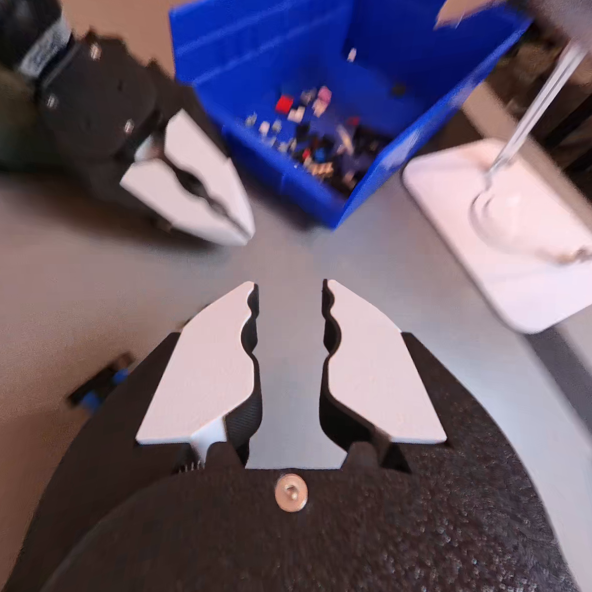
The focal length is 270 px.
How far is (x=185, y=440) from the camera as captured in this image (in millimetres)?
61

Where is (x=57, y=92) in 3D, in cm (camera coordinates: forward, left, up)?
(16.5, 14.3, 12.2)

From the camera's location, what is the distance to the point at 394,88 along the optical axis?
37.8 cm

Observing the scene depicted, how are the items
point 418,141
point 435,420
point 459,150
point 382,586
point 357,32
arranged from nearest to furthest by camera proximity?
point 382,586
point 435,420
point 418,141
point 459,150
point 357,32

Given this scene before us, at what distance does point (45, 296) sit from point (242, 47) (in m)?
0.301

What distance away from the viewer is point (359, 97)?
0.370 meters

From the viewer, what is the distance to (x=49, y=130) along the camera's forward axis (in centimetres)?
16.7

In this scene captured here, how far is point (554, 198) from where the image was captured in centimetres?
33.5

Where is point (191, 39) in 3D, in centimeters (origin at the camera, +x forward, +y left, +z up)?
(24.2, 9.1, 22.4)

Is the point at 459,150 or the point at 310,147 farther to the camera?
the point at 459,150

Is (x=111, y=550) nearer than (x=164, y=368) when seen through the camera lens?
Yes

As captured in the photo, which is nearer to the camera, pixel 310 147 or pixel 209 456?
pixel 209 456

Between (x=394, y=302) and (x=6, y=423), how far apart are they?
314 millimetres

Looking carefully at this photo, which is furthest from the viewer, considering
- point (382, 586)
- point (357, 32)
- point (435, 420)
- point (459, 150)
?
point (357, 32)

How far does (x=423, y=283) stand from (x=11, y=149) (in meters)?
0.381

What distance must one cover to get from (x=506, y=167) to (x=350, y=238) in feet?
0.762

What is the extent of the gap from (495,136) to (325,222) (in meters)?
0.308

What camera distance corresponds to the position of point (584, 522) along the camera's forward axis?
204mm

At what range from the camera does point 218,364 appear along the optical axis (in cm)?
8.0

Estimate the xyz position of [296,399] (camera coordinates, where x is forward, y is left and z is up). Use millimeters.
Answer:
(214, -1, -83)

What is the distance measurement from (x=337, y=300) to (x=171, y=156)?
6.26 inches

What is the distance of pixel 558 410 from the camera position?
0.776ft

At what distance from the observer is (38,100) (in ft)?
0.545
